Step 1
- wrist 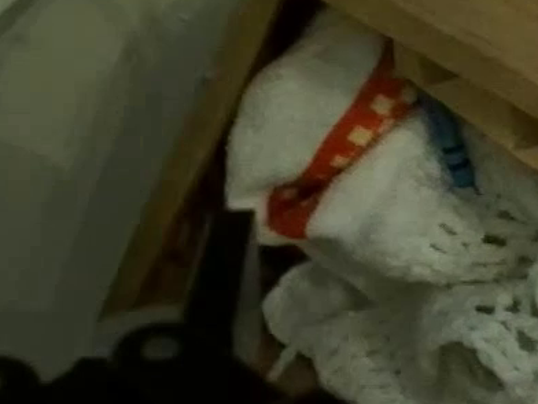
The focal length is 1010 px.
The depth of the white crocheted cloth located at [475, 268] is 33.9 centimeters.
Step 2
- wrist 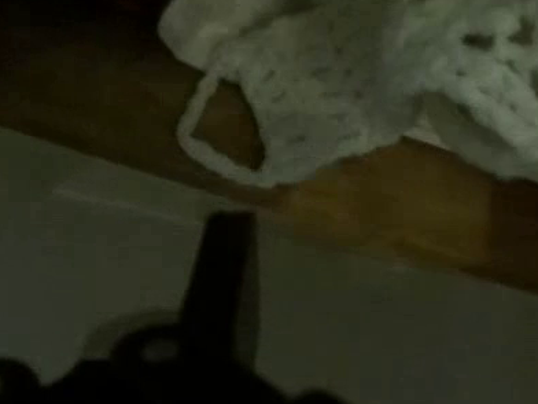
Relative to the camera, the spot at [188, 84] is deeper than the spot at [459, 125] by 7.3 centimeters.
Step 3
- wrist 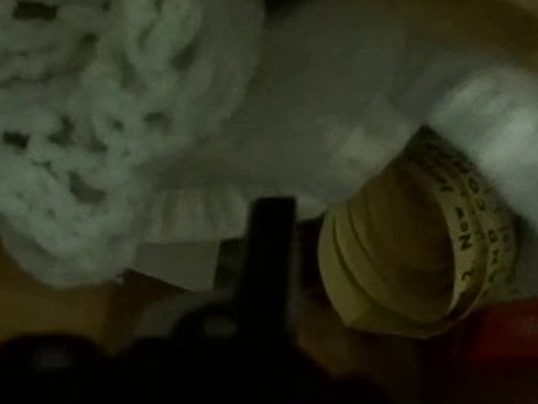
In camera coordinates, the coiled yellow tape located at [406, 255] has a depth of 33.0 centimeters.
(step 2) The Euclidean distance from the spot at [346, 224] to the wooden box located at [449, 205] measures 3.6 centimeters.
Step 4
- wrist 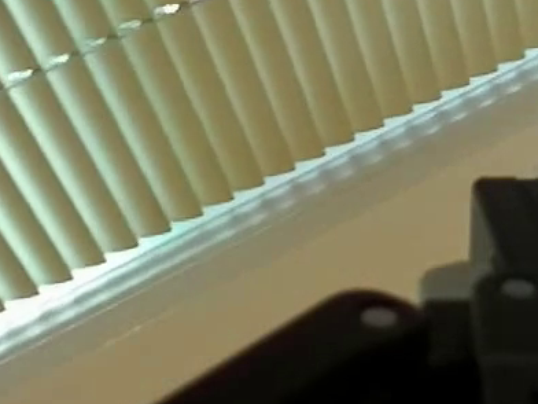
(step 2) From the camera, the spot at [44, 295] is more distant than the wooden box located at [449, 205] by 26.5 centimeters.
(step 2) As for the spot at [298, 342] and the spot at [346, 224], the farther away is the spot at [298, 342].
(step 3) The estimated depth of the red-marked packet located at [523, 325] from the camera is 30.6 centimeters.
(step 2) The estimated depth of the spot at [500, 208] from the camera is 31.9 centimeters.
